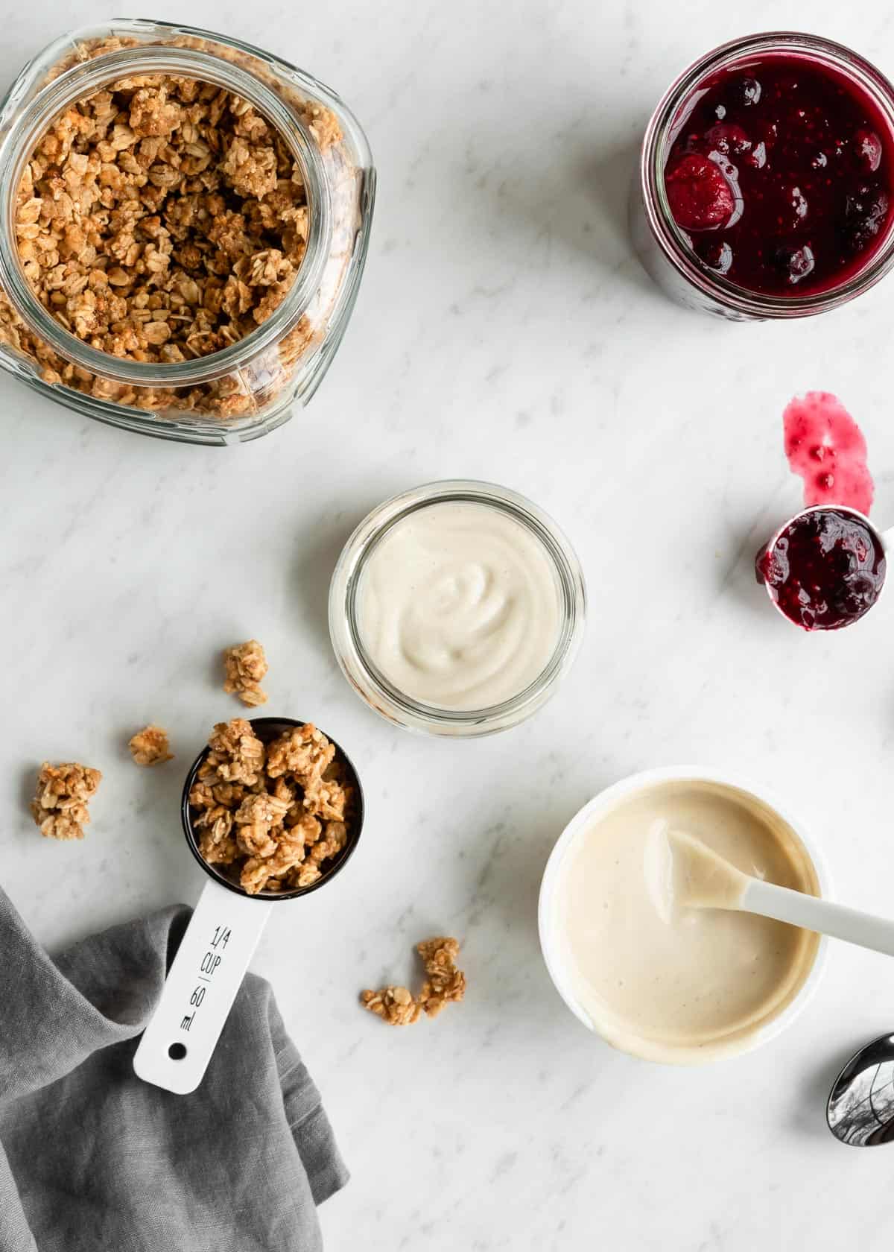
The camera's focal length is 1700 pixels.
[request] Camera-to-measuring spoon with jam range?
[reply] 54.3 centimetres
[request] Please give distance of the black measuring cup @ (220, 946) from the surface at (77, 920).
[reply] 5.3 centimetres
[request] I want to know how far the loose granola piece @ (430, 988) is from the camera.
[reply] 55.6 centimetres
